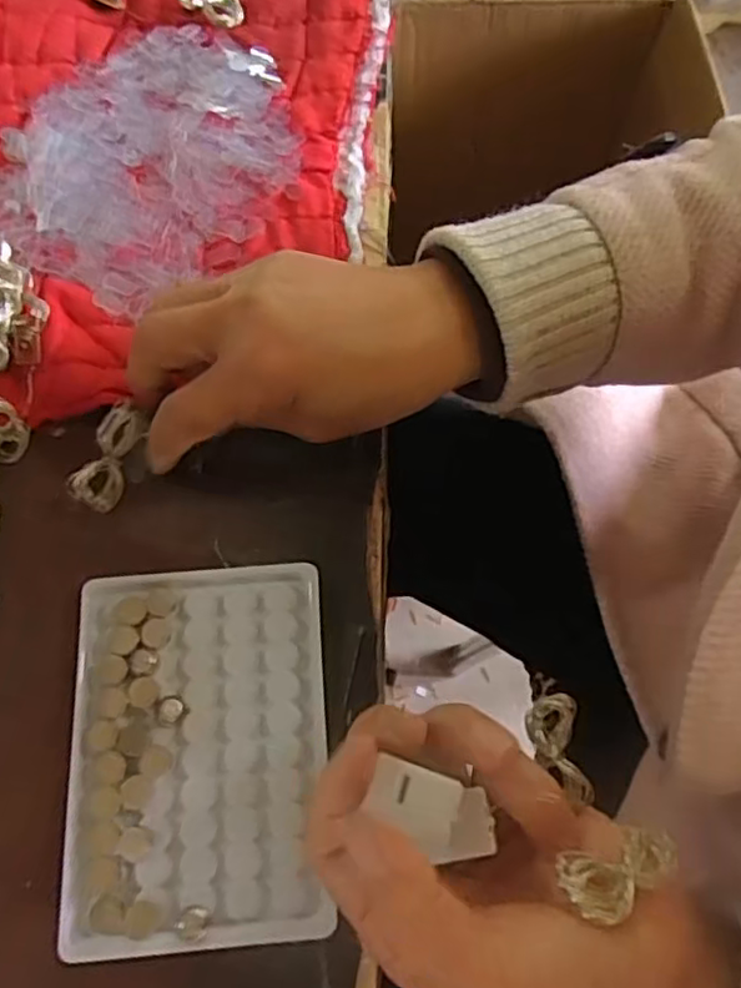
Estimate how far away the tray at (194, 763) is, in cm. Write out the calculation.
Opposite edges: (194, 570), (194, 952)
Physical size ≈ 14.2 cm
Apparent size = 952 - 570 = 382 px
Focal length ≈ 760 px
Depth = focal length × physical size / apparent size = 760 × 14.2 / 382 = 28.3 cm
